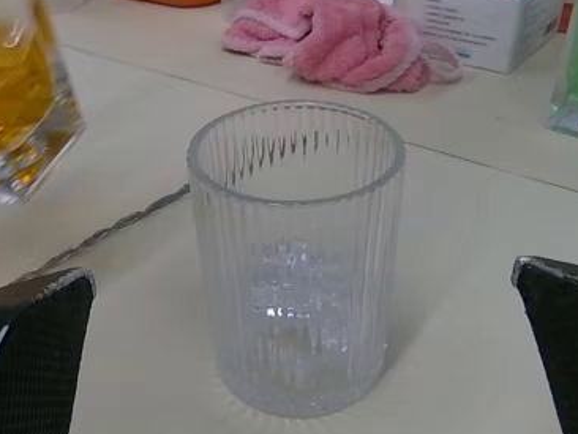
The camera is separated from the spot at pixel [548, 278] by 9.6 centimetres.
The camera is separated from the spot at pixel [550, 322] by 9.6 centimetres.
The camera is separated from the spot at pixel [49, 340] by 8.0 centimetres.
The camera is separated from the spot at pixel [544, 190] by 33.7 centimetres.
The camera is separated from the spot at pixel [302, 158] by 23.1 centimetres.
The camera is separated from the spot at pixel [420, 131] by 39.2 centimetres.
